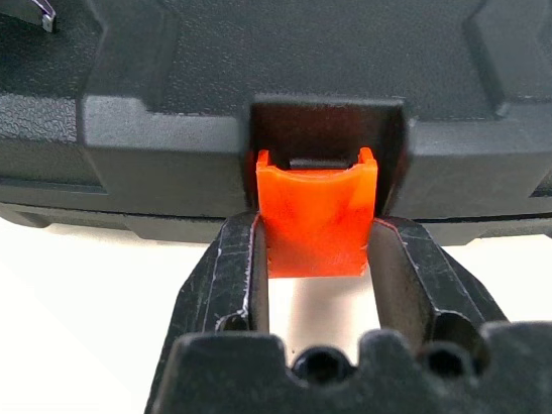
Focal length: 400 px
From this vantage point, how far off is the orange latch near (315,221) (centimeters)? 10.2
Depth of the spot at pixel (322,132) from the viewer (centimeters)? 9.6
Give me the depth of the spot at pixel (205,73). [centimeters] 9.4
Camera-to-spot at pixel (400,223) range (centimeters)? 9.4
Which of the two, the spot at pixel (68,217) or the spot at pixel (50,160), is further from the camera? spot at pixel (68,217)
